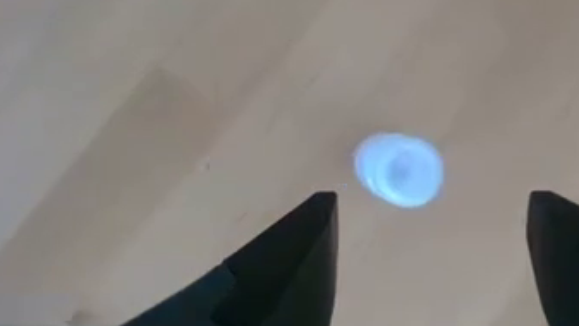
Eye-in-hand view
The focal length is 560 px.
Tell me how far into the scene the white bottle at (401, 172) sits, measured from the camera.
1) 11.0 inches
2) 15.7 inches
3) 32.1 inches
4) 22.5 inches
1) 11.0 inches

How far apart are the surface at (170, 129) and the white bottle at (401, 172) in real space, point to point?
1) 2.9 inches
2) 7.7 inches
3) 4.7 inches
3) 4.7 inches

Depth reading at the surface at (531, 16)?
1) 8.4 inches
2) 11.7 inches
2) 11.7 inches

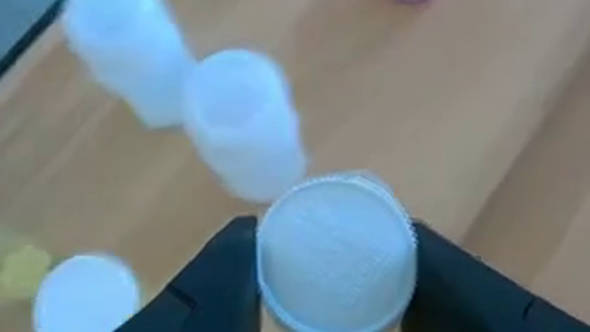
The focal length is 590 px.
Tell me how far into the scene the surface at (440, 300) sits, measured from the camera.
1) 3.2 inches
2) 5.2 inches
1) 3.2 inches

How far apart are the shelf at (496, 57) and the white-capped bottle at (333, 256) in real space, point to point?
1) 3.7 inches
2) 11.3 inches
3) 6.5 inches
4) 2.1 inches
3) 6.5 inches

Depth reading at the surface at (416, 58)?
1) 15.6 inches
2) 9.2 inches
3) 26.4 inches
2) 9.2 inches

